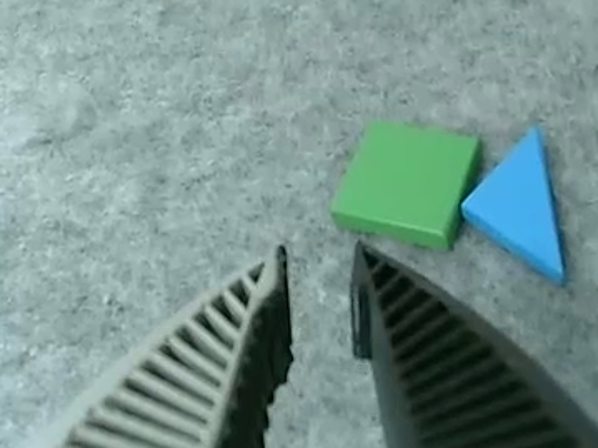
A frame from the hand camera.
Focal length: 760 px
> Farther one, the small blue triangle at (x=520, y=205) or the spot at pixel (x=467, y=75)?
the spot at pixel (x=467, y=75)
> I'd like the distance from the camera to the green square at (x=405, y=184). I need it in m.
0.191 m
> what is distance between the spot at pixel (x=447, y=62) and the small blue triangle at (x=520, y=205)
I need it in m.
0.060 m
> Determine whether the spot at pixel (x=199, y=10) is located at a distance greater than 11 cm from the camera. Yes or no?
yes
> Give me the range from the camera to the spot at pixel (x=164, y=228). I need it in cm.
20.8 cm
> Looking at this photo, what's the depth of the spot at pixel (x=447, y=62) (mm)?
223 mm
